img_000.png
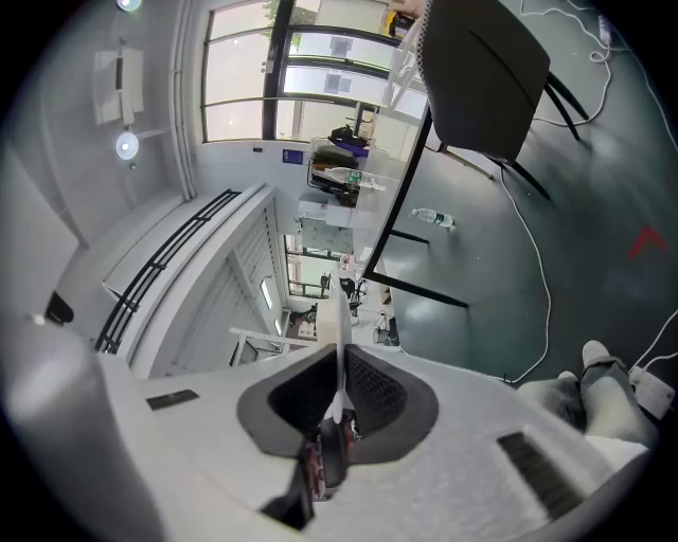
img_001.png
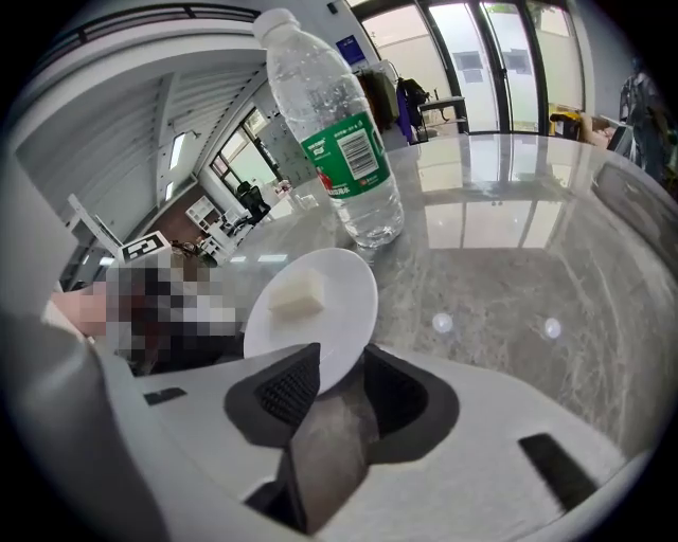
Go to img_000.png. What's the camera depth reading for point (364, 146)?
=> 273 cm.
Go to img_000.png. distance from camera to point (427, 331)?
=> 120 cm.
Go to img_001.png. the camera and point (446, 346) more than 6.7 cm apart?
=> Yes.
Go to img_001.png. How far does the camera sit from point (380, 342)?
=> 11 cm.
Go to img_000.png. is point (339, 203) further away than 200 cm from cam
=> Yes.
